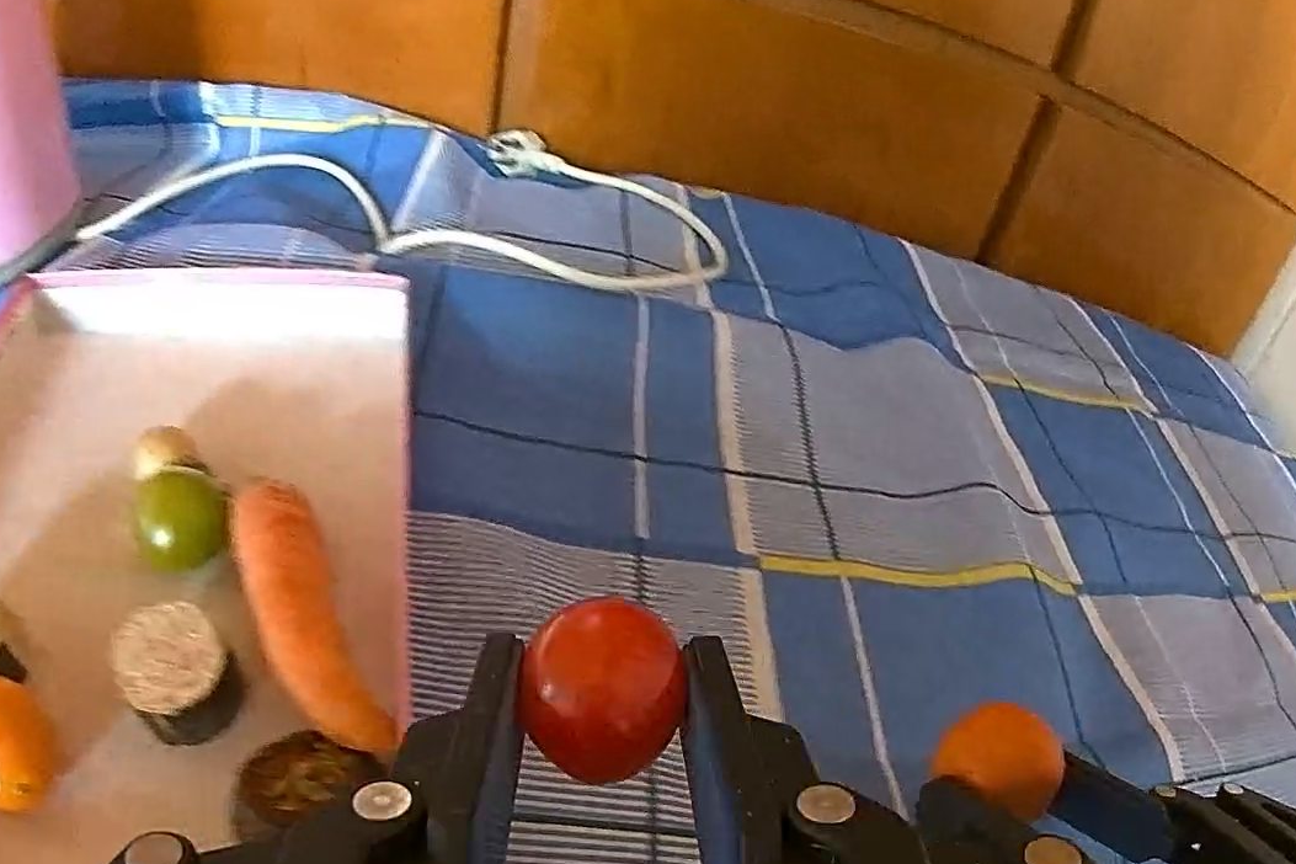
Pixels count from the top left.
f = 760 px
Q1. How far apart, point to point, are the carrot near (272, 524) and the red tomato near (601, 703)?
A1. As the crow flies, the carrot near (272, 524) to the red tomato near (601, 703) is 0.138 m.

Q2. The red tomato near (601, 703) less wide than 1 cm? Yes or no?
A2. no

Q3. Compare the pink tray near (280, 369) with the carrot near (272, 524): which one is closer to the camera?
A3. In this photo, of the pink tray near (280, 369) and the carrot near (272, 524), the one closer to the camera is the carrot.

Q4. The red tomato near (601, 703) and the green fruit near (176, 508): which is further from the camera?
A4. Comparing the green fruit near (176, 508) and the red tomato near (601, 703), the more distant object is the green fruit.

